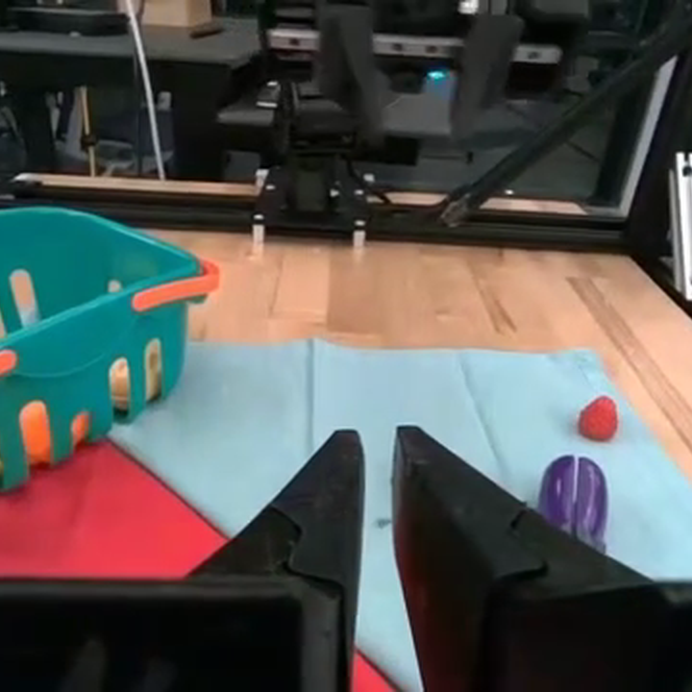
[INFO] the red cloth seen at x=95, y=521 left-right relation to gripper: left
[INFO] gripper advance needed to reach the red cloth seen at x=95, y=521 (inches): 7
